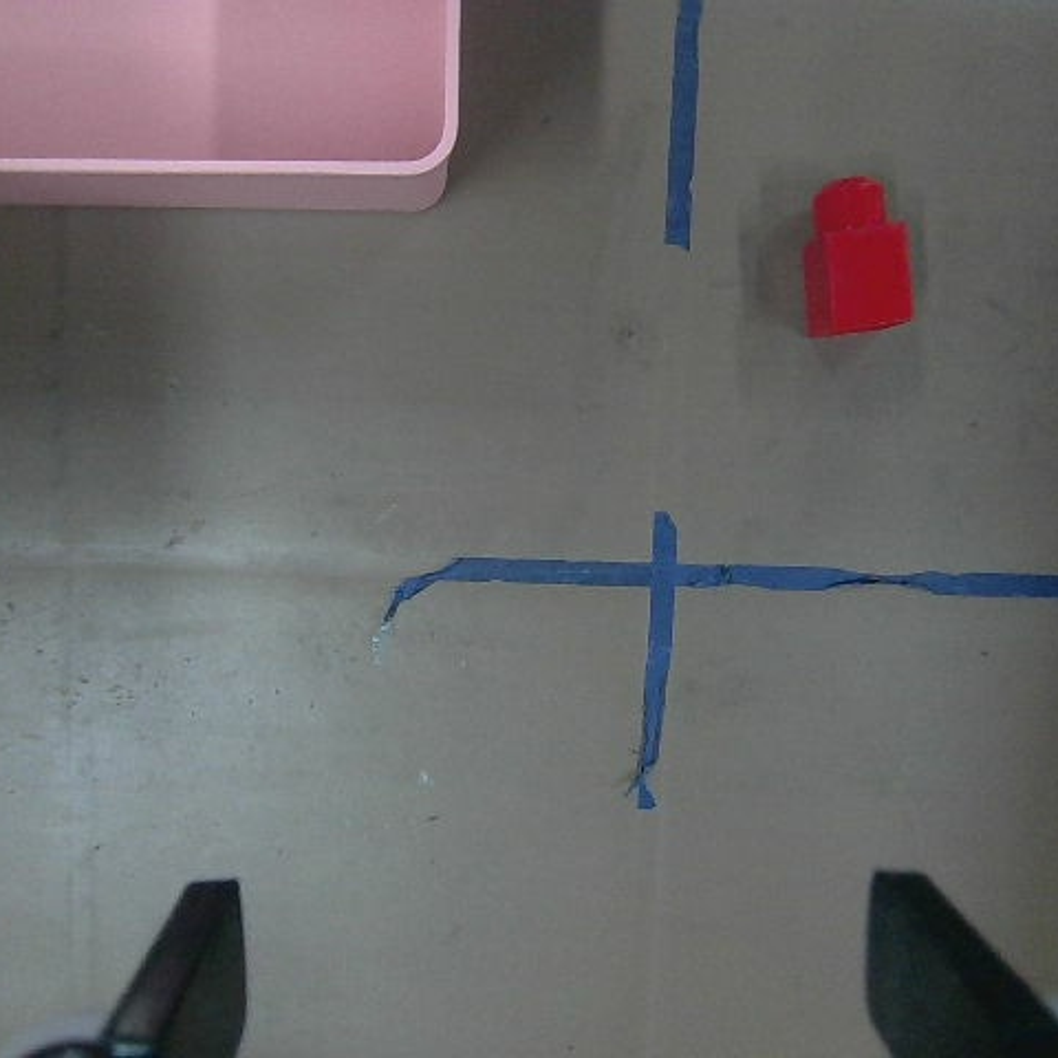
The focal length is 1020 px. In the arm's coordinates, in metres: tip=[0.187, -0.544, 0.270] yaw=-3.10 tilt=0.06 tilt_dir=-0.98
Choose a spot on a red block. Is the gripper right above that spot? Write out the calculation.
Red block: at (860, 261)
Going straight down, the gripper lands at: (525, 639)
Gap right in the image ≈ 0.127 m
Gap up in the image ≈ 0.149 m
Image right, in the arm's axes = (cos(yaw), sin(yaw)) = (cos(-3.10), sin(-3.10)) = (-0.999, -0.042)
Image up, in the arm's axes = (-sin(yaw), cos(yaw)) = (0.042, -0.999)
Move = gap right × image right + gap up × image up = 0.127 × (-0.999, -0.042) + 0.149 × (0.042, -0.999) = (-0.121, -0.154) m
Target = tip + move = (0.187, -0.544) + (-0.121, -0.154) = (0.066, -0.698) m
Length of the move = √((-0.121)² + (-0.154)²) = 0.196 m
Lined up (within 0.02 m)? 0.196 ≥ 0.02, so no
